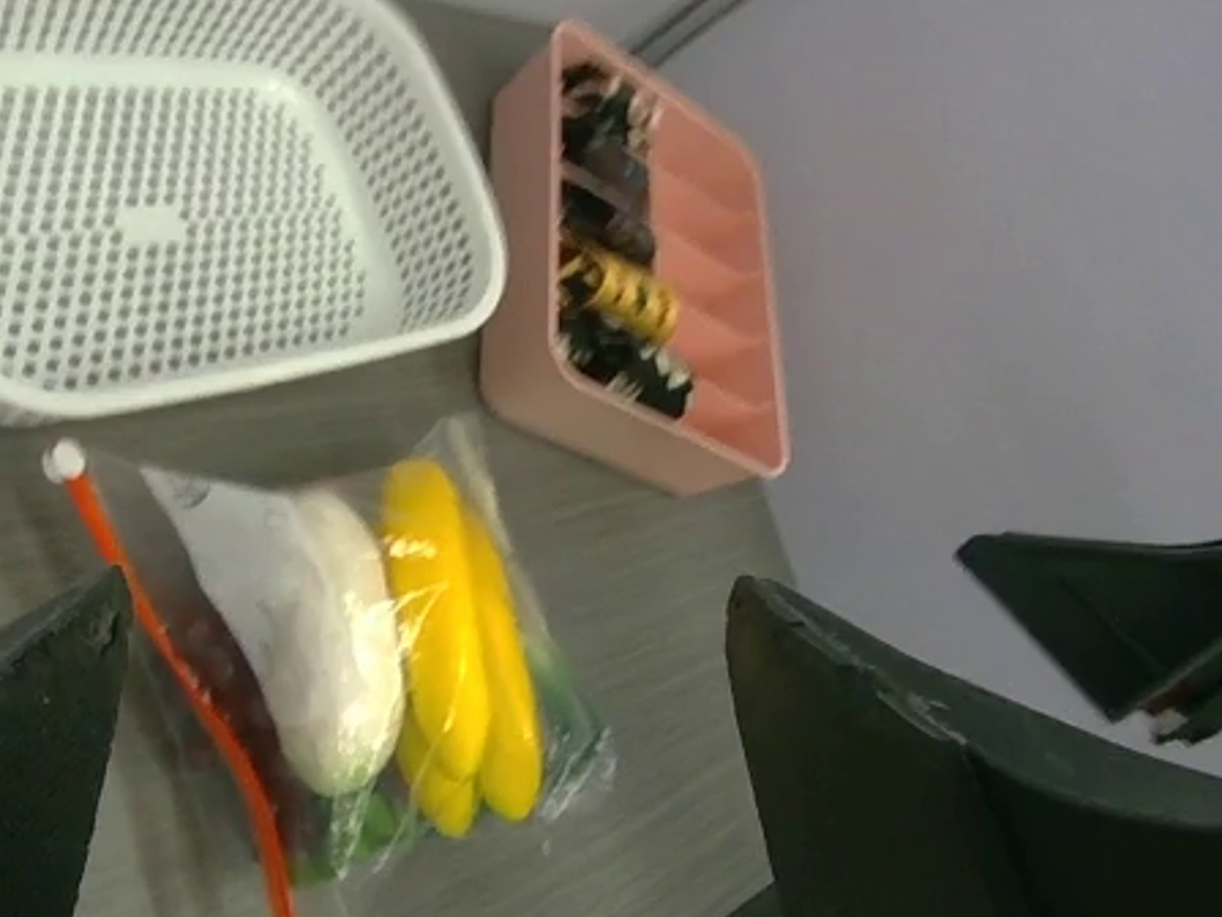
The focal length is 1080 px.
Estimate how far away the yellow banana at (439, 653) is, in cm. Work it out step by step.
Actual span ≈ 14.7 cm
Edge pixels: (415, 458), (455, 778)
Apparent span = √((455 - 415)² + (778 - 458)²) = 322 px
Distance = focal length × actual span / apparent span = 1080 × 14.7 / 322 = 49.3 cm
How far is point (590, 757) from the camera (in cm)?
55.5
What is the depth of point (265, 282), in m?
0.62
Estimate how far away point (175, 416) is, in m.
0.57
